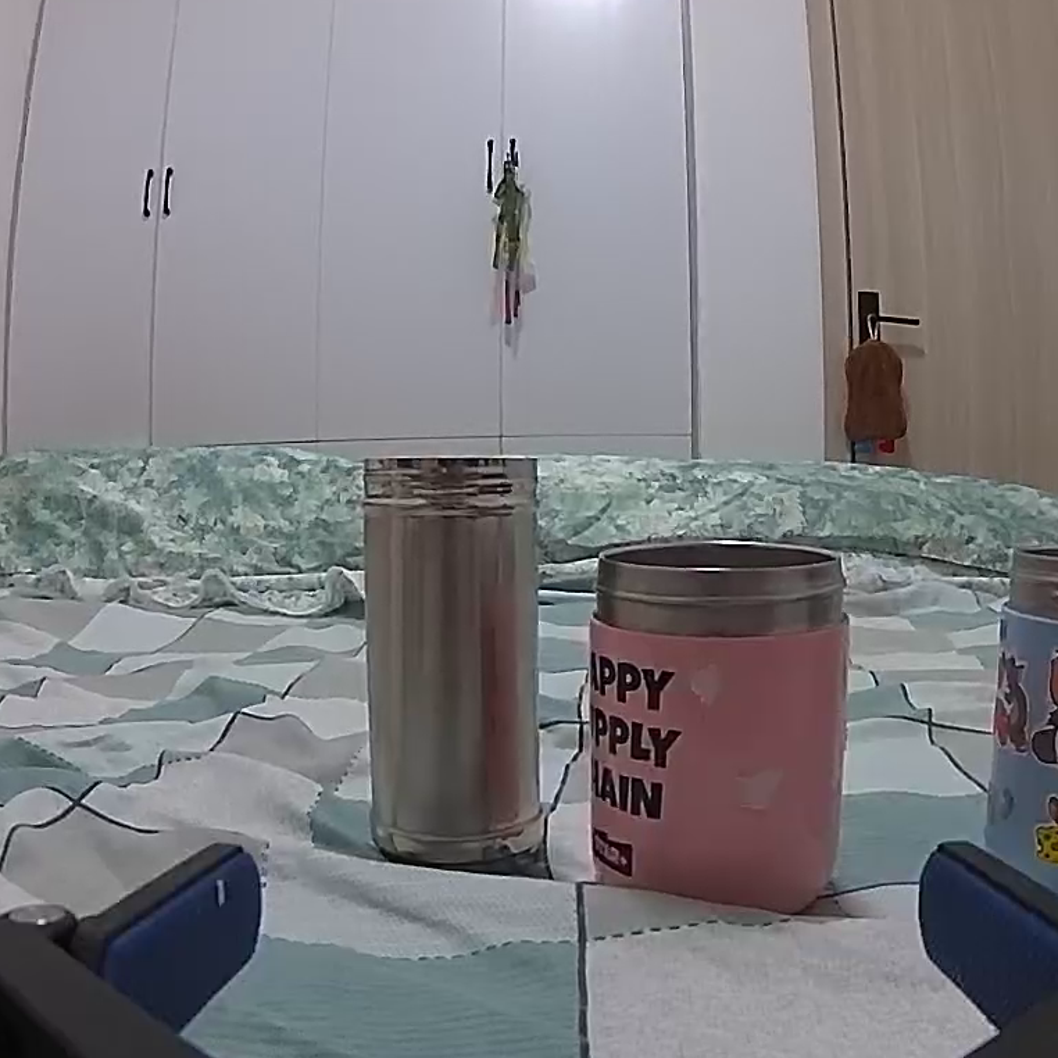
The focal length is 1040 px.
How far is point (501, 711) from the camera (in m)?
0.367
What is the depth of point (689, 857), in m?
0.310
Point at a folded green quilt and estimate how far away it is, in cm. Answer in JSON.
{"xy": [735, 501], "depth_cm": 121.3}
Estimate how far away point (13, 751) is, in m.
0.468
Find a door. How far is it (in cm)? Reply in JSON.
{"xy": [987, 225], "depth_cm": 239.0}
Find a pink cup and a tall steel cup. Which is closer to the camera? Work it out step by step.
Pink cup: pixel (715, 726), depth: about 30.2 cm
Tall steel cup: pixel (451, 657), depth: about 35.8 cm
Compare the depths: 30.2 < 35.8
Answer: pink cup
